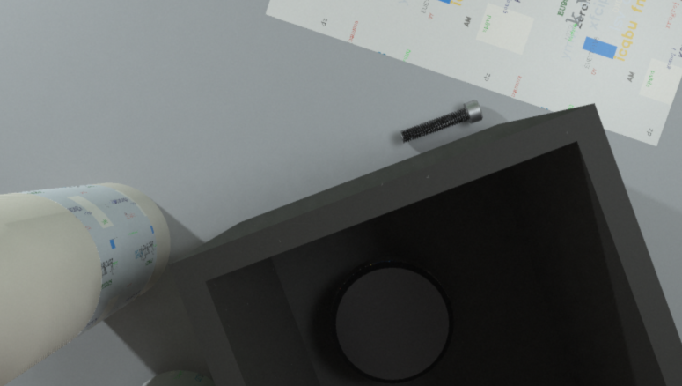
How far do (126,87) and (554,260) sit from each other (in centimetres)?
32.1

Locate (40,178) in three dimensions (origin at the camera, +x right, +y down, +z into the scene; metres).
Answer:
(-0.219, -0.011, 0.560)

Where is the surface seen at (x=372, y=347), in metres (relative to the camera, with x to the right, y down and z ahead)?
(0.022, 0.106, 0.525)

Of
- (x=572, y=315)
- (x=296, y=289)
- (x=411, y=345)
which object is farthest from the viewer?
(x=296, y=289)

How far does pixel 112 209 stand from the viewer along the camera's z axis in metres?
0.466

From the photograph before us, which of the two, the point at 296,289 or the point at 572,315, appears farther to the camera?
the point at 296,289

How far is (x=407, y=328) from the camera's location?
1.719 feet

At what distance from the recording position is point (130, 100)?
557 mm

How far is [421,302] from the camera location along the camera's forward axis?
0.523 metres

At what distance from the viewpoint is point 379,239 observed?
0.556 meters

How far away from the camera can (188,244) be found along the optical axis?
561 millimetres

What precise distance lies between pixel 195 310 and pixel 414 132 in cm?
25.3

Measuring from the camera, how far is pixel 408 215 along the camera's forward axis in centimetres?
55.5

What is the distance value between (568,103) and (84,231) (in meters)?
0.345

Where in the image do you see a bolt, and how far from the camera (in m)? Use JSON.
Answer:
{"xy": [444, 122], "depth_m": 0.543}

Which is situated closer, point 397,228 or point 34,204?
point 34,204

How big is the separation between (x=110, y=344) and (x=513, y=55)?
1.184 ft

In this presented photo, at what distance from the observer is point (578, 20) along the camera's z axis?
550mm
